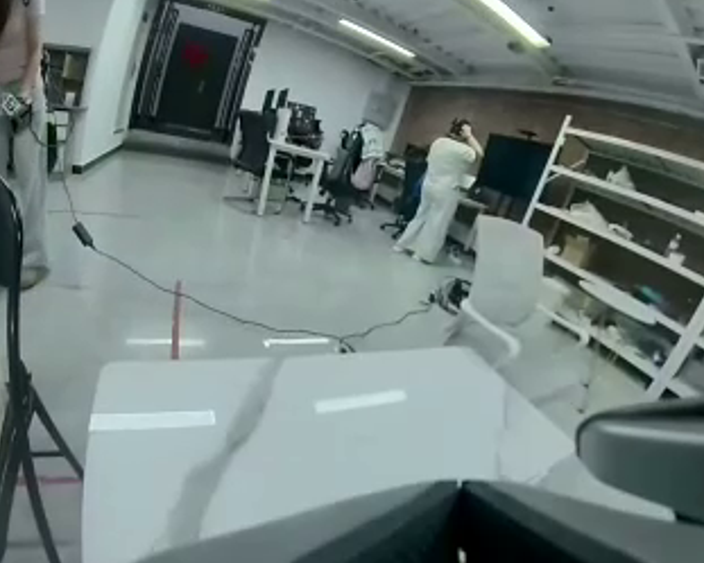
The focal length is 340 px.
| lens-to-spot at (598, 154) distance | 3.00m |
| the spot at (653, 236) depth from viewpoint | 2.46m |
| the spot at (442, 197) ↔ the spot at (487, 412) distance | 2.77m |
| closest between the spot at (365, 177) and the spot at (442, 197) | The spot at (442, 197) |
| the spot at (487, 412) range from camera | 0.79m |
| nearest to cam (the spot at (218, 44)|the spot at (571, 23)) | The spot at (571, 23) |
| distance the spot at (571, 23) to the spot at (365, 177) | 2.74m |
